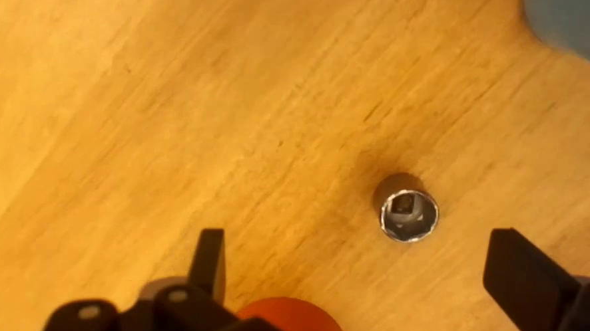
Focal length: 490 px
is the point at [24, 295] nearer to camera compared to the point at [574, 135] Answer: No.
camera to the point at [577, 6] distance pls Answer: About 16.2 centimeters.
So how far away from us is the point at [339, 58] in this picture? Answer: About 23.8 centimeters.
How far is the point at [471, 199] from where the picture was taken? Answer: About 25.1 centimeters.
